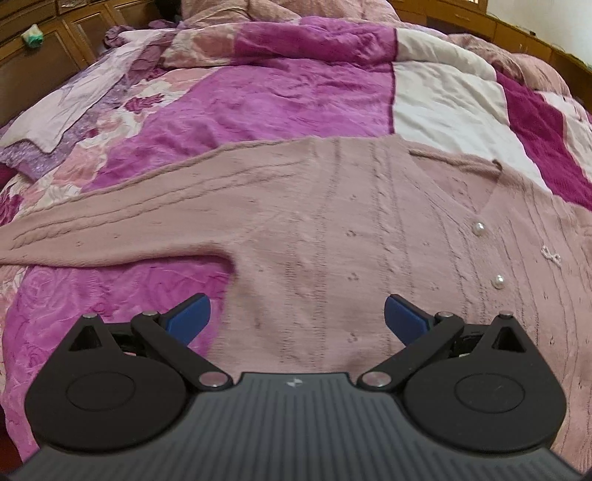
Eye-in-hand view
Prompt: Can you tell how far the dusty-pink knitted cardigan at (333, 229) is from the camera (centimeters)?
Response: 24.6 cm

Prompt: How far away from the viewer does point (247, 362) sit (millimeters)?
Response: 171 mm

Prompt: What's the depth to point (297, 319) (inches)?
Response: 7.7 in

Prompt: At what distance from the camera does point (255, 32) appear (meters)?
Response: 0.523 m

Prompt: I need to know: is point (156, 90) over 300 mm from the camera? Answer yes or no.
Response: yes

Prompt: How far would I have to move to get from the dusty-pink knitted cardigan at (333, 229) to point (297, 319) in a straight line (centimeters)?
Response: 8.9 cm

